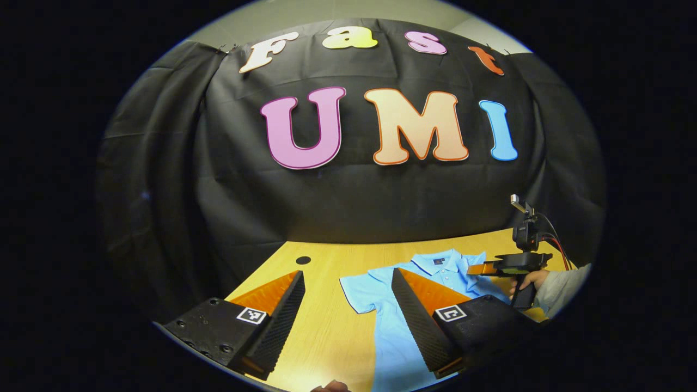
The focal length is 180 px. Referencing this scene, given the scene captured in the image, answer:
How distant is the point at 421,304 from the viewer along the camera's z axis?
0.082 meters

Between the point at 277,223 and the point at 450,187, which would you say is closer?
the point at 450,187

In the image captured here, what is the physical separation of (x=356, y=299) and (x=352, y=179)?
0.400 meters

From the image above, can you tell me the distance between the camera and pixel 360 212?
587 millimetres

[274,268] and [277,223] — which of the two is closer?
[274,268]

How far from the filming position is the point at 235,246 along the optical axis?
0.626m

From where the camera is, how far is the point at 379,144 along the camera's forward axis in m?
0.519

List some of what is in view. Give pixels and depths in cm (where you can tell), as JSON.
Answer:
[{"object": "grey sleeve", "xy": [561, 283]}, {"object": "wooden table", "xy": [326, 326], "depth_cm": 27.0}, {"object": "light blue polo shirt", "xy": [375, 310], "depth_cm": 31.0}]

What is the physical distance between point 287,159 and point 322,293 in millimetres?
481

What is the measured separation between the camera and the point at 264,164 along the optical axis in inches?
22.25

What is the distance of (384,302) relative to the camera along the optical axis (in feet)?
1.083

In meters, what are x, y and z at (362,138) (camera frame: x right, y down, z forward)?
(0.046, -0.224, 0.519)

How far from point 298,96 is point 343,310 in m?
0.744

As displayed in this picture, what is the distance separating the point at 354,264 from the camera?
505 millimetres

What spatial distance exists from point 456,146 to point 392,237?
0.433 meters

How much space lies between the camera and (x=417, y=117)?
47.9cm

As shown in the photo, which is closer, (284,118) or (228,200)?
(284,118)

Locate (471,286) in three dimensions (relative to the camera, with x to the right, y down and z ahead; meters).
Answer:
(0.289, 0.231, 0.282)
